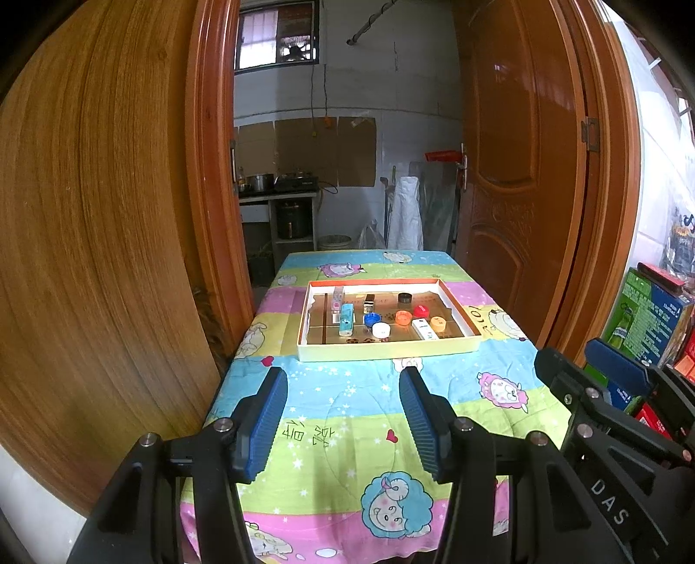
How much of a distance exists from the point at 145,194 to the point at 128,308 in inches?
4.51

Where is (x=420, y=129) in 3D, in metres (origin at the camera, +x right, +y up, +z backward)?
(0.700, 1.591, -2.007)

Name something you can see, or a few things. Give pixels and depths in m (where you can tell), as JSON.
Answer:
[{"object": "wooden panel", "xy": [87, 260]}, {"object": "colourful sheep-print cloth", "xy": [348, 412], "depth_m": 0.321}, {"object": "shallow white cardboard tray", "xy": [387, 349], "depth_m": 0.398}, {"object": "open brown door", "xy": [513, 195], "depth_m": 0.780}]

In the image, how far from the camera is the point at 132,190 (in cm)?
17.4

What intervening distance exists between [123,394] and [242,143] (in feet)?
8.208

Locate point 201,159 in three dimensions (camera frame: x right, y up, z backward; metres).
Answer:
(-0.203, 0.205, -0.300)

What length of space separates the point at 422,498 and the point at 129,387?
30.4 cm

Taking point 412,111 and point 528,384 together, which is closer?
point 528,384

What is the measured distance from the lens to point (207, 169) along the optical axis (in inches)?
12.63

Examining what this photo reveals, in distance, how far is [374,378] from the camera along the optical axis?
0.372 metres

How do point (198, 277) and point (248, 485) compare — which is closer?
point (248, 485)

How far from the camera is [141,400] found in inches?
7.45

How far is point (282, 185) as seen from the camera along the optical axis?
178.4 centimetres

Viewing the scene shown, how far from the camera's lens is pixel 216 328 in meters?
0.391

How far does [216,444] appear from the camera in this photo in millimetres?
66

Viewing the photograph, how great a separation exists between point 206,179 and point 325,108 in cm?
220.0

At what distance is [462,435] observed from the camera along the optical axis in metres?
0.069

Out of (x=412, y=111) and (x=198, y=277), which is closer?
(x=198, y=277)
